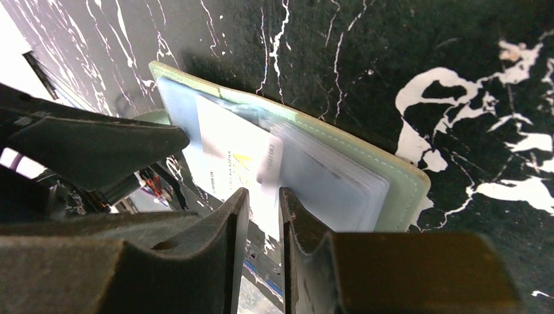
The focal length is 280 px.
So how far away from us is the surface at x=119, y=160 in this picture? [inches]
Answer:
6.7 in
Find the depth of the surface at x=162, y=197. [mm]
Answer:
410 mm
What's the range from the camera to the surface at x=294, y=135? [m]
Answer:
0.124 m
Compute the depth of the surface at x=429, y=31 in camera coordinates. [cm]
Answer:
7.2 cm
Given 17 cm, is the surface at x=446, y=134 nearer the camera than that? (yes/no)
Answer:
Yes
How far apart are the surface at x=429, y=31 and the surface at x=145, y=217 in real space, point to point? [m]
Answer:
0.126 m
